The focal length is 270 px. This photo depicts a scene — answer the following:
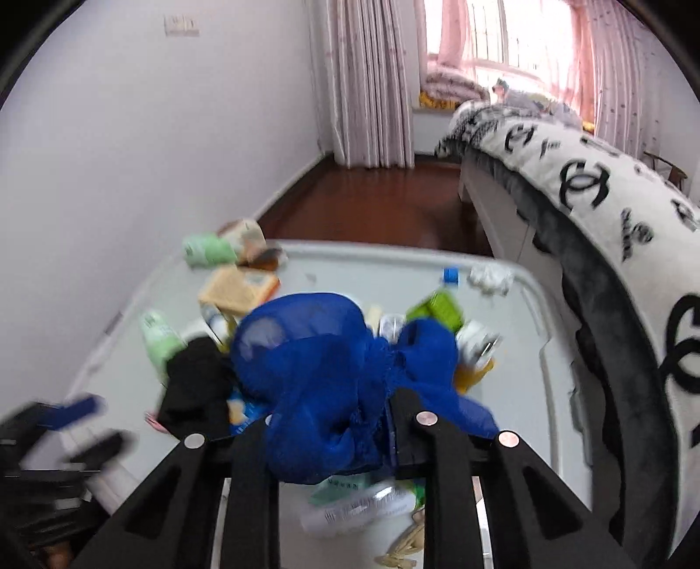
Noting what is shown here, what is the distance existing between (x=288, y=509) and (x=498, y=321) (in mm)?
280

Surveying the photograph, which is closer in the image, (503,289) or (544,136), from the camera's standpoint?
(503,289)

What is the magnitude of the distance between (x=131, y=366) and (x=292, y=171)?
139.9cm

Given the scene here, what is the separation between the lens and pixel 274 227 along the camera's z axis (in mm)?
1270

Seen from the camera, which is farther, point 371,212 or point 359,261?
point 371,212

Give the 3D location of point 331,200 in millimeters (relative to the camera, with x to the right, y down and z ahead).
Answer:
(-119, -591, 1452)

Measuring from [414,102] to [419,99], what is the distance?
4.5 centimetres

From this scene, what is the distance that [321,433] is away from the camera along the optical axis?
0.074m

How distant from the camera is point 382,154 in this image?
1.674 m

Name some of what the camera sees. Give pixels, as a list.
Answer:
- blue mesh cloth (315, 363)

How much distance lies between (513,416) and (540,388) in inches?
1.80

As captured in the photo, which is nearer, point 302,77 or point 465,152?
point 465,152

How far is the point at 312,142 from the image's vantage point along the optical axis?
61.72 inches

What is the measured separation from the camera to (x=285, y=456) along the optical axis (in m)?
0.063

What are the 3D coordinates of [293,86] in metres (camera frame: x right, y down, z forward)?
(-0.338, -1.260, 1.149)

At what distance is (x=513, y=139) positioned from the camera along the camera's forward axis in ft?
1.376

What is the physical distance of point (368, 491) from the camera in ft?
0.509

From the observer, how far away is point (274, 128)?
109.8 cm
